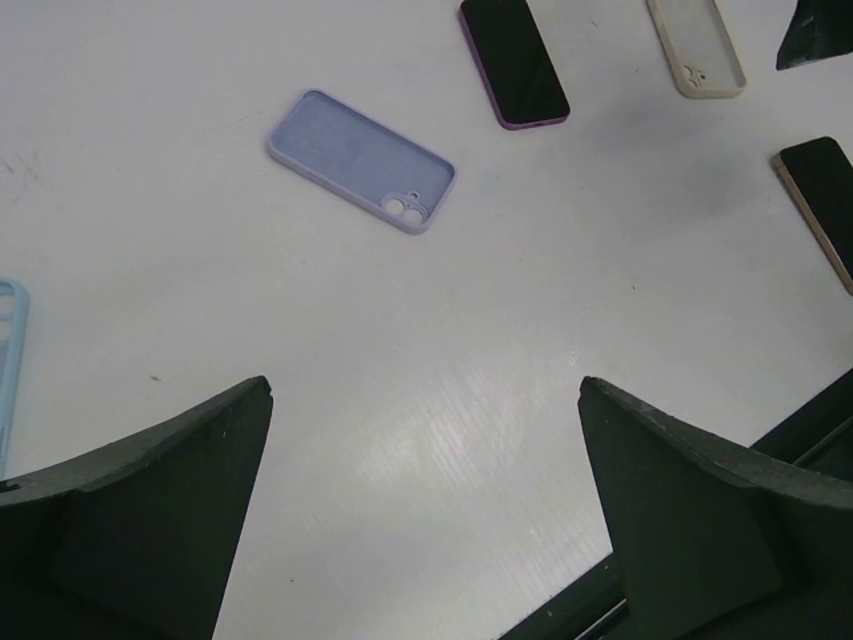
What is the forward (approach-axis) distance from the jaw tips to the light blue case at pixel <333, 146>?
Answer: About 31.4 centimeters.
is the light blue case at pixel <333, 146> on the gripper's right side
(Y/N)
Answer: N
